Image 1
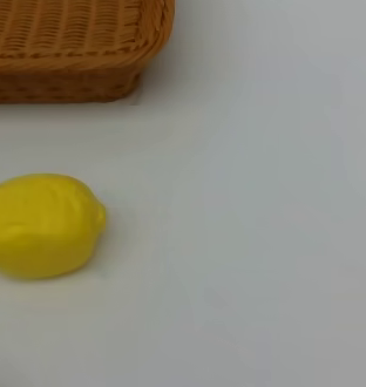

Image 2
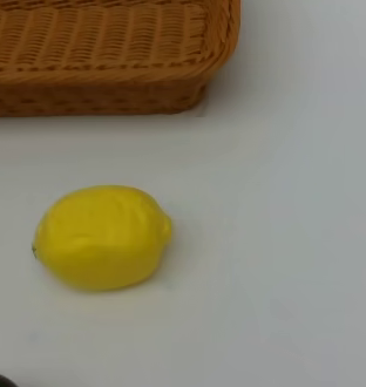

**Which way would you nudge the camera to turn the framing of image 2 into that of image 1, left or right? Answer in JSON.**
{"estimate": "right"}

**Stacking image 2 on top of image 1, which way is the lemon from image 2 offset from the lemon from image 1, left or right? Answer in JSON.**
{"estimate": "right"}

